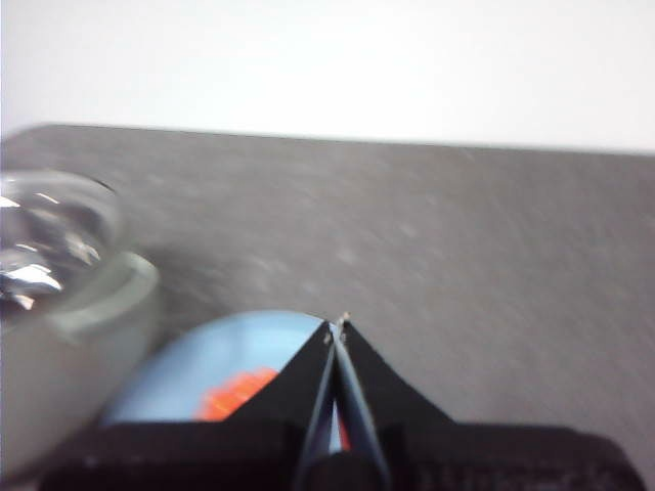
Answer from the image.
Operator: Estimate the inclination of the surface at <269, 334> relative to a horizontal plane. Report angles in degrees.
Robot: 44
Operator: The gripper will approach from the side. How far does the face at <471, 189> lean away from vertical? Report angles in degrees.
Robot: 90
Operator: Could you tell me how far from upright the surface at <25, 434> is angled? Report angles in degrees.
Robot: 1
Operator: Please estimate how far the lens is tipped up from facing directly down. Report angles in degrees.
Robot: 54
